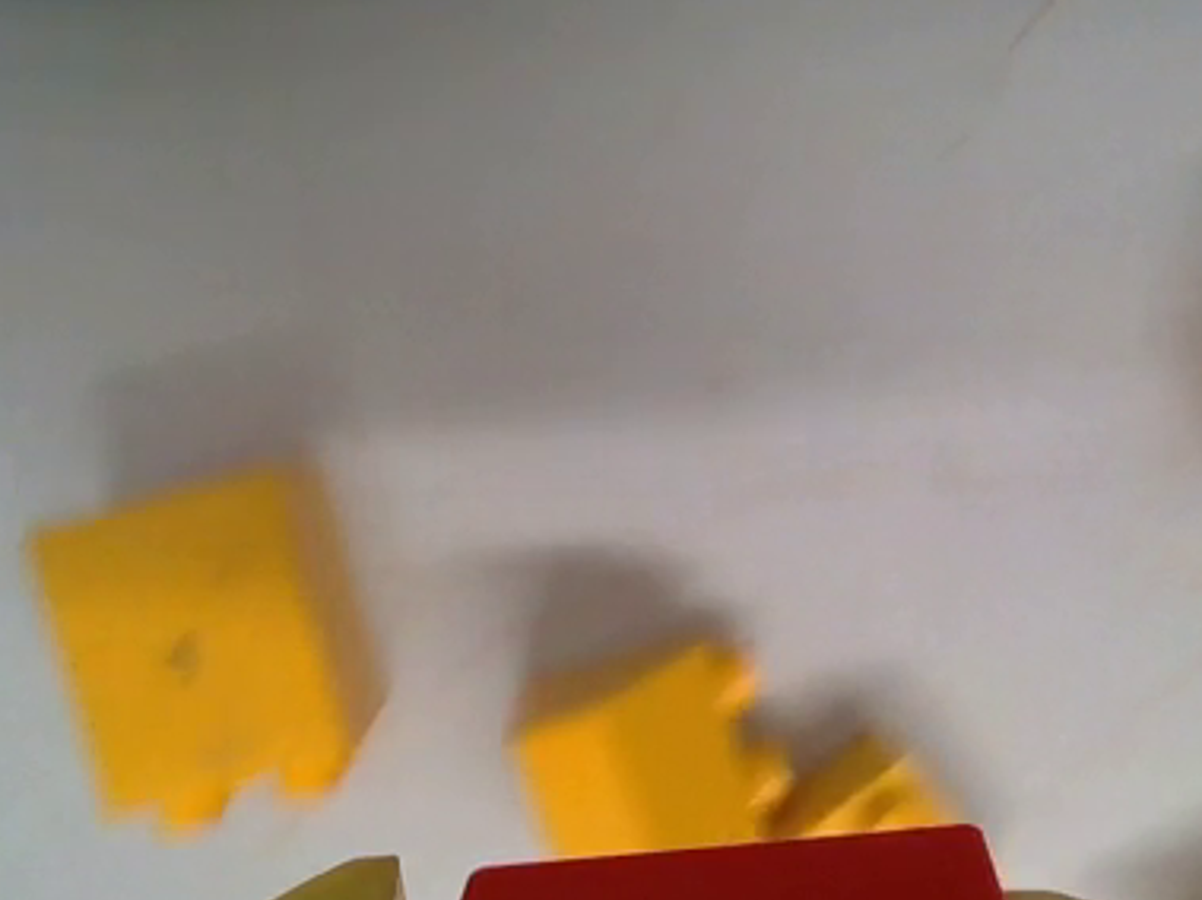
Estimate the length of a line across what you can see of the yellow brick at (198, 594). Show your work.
Physical size ≈ 3.7 cm
Edge pixels: (170, 496), (250, 776)
Apparent size = √((250 − 170)² + (776 − 496)²) = 291 px
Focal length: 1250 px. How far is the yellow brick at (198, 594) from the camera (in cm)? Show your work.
Distance from the camera = focal length × physical size / apparent size = 1250 × 3.7 / 291 = 15.9 cm
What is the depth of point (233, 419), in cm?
18.6
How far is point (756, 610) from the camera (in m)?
0.195
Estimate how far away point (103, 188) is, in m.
0.182
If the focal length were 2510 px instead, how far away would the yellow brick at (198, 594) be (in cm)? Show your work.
Distance from the camera = focal length × physical size / apparent size = 2510 × 3.7 / 291 = 31.9 cm
